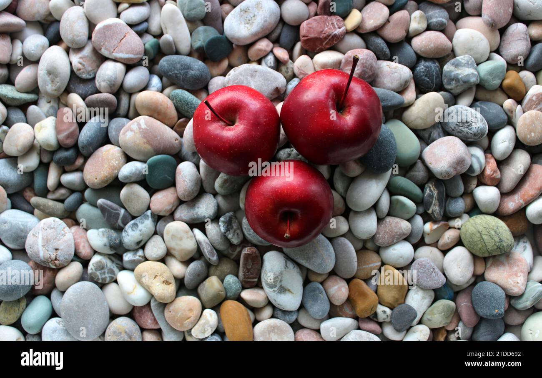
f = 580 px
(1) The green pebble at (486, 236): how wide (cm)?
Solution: 3.3 centimeters.
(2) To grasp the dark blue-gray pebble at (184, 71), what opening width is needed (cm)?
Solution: 2.4 centimeters.
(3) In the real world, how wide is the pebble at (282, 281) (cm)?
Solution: 3.0 centimeters.
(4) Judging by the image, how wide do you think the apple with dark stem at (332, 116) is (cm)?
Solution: 6.9 centimeters.
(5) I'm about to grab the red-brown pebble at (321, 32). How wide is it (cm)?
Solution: 2.7 centimeters.
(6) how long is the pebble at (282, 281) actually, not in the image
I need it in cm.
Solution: 4.8 centimeters.
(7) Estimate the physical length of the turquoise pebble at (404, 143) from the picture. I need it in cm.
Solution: 3.7 centimeters.
